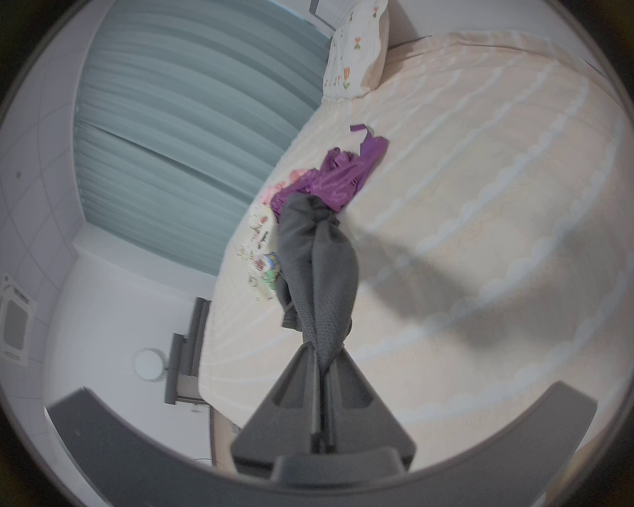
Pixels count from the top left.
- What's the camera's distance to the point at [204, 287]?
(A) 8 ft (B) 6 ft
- (A)
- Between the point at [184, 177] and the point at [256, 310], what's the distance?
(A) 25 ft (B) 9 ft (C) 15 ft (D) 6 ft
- (D)
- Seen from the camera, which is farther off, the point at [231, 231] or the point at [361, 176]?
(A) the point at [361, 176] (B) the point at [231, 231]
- (B)
